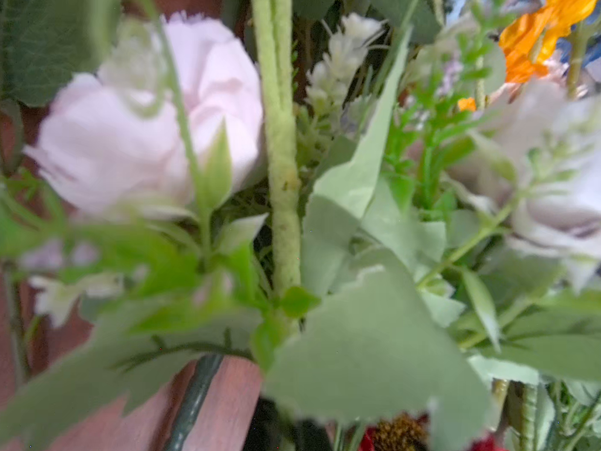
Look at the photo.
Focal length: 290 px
In this picture, how far from the camera is the spot at pixel (x=70, y=49)? (in cm)
9.4
Seen from the camera, which is farther off, the spot at pixel (x=62, y=51) or the spot at pixel (x=559, y=408)?
spot at pixel (x=559, y=408)
I'd like to know the distance between the spot at pixel (x=252, y=403) and the spot at pixel (x=559, y=408). (in cm)
19.5
Say the depth of the spot at pixel (x=260, y=55). (in cm)
6.8
